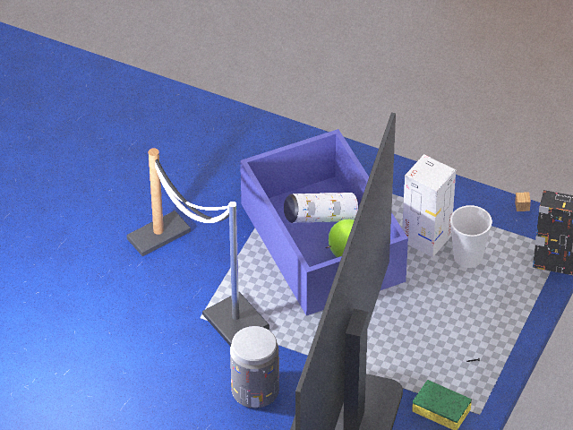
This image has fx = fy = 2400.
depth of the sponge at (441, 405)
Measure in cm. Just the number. 417
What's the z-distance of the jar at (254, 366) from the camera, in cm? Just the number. 412
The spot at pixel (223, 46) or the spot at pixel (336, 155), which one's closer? spot at pixel (336, 155)
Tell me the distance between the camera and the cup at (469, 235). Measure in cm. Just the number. 434
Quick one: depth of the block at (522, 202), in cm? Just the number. 450
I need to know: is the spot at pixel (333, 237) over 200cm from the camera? Yep
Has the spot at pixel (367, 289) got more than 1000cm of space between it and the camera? Nope
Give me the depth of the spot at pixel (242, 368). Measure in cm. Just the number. 413
